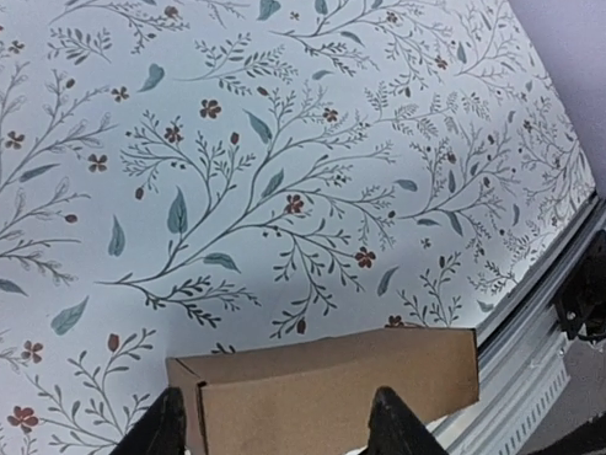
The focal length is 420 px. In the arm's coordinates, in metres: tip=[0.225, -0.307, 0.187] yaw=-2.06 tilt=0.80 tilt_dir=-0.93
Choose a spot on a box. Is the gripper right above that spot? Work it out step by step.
Box: at (272, 408)
Going straight down, the gripper lands at: (165, 344)
Offset right in the image ~ 0.036 m
Offset up in the image ~ -0.024 m
Image right, in the arm's axes = (cos(yaw), sin(yaw)) = (cos(-2.06), sin(-2.06)) = (-0.470, -0.883)
Image up, in the arm's axes = (-sin(yaw), cos(yaw)) = (0.883, -0.470)
Move = offset right * image right + offset up * image up = 0.036 * (-0.470, -0.883) + (-0.024) * (0.883, -0.470) = (-0.038, -0.021) m
Goal = tip + move = (0.225, -0.307) + (-0.038, -0.021) = (0.187, -0.328) m
Length of the move = sqrt((-0.038)**2 + (-0.021)**2) = 0.043 m
Lined up (within 0.02 m)? 0.043 >= 0.02, so no
